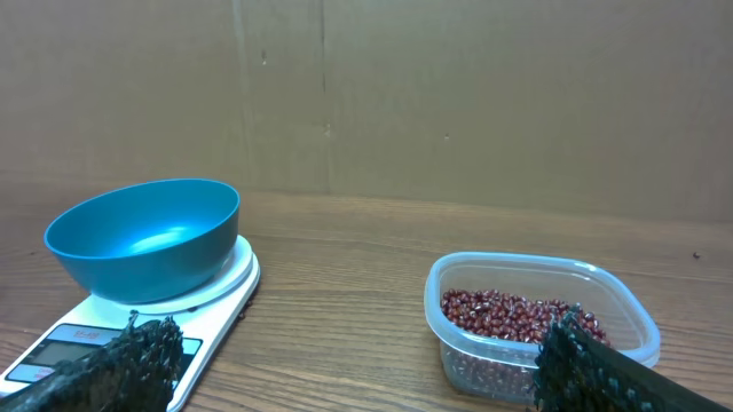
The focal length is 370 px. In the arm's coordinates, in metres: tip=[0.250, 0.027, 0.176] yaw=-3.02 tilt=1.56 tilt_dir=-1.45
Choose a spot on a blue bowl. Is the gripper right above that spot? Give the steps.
Blue bowl: pixel (141, 242)
Going straight down, the gripper lands: below the image
Gap right in the image ≈ -0.250 m
Gap up in the image ≈ 0.282 m
Image right, in the arm's axes = (cos(yaw), sin(yaw)) = (cos(-3.02), sin(-3.02)) = (-0.993, -0.121)
Image up, in the arm's axes = (-sin(yaw), cos(yaw)) = (0.121, -0.993)
Move = gap right * image right + gap up * image up = -0.250 * (-0.993, -0.121) + 0.282 * (0.121, -0.993) = (0.282, -0.250) m
Goal = tip + move = (0.250, 0.027) + (0.282, -0.250) = (0.532, -0.223) m
Distance to move = sqrt(0.282^2 + (-0.250)^2) = 0.377 m
Lined up (within 0.02 m)? 0.377 >= 0.02, so no
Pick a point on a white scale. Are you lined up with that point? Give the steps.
White scale: pixel (204, 310)
Going straight down, the gripper lands: below the image
Gap right in the image ≈ -0.149 m
Gap up in the image ≈ 0.199 m
Image right, in the arm's axes = (cos(yaw), sin(yaw)) = (cos(-3.02), sin(-3.02)) = (-0.993, -0.121)
Image up, in the arm's axes = (-sin(yaw), cos(yaw)) = (0.121, -0.993)
Move = gap right * image right + gap up * image up = -0.149 * (-0.993, -0.121) + 0.199 * (0.121, -0.993) = (0.172, -0.180) m
Goal = tip + move = (0.250, 0.027) + (0.172, -0.180) = (0.422, -0.153) m
Distance to move = sqrt(0.172^2 + (-0.180)^2) = 0.249 m
Lined up (within 0.02 m)? 0.249 >= 0.02, so no
